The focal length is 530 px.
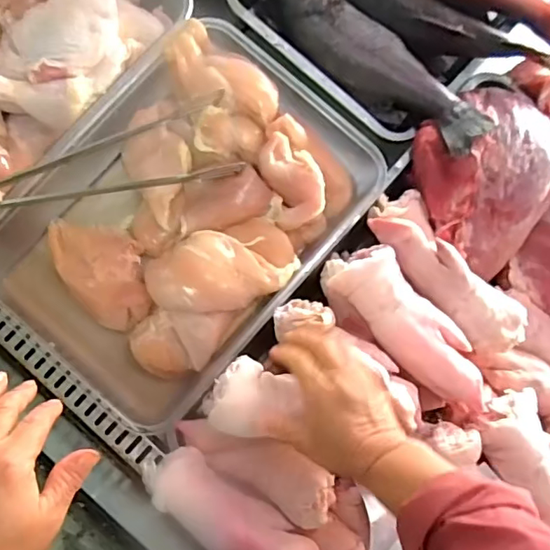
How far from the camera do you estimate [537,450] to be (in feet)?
1.761

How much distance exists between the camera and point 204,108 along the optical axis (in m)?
0.627

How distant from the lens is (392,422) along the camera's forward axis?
1.493ft

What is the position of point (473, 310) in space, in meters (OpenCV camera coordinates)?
(0.198, 0.044, 0.589)

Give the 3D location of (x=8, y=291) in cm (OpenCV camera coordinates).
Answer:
(-31.7, 2.1, 58.9)

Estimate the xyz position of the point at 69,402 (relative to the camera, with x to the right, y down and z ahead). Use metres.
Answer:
(-0.223, 0.138, 0.527)

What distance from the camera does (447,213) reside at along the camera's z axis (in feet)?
2.131

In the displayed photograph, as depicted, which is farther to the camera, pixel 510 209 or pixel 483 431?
pixel 510 209

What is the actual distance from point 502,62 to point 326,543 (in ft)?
2.202

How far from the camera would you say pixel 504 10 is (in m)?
0.742

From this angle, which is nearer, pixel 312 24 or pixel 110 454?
pixel 110 454

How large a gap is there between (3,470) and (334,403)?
0.859 ft

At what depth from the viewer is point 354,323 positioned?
0.595m

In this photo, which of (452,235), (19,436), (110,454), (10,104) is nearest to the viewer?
(19,436)

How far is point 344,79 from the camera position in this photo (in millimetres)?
693

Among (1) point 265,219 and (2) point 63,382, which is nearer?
(2) point 63,382

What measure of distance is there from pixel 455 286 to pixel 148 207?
348 millimetres

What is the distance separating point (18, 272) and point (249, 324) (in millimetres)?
283

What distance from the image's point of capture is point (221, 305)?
22.66 inches

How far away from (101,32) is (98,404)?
406mm

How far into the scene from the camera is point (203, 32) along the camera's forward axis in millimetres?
648

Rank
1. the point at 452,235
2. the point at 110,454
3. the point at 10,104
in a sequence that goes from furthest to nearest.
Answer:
the point at 452,235 > the point at 10,104 > the point at 110,454

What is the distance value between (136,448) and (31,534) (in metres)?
0.242
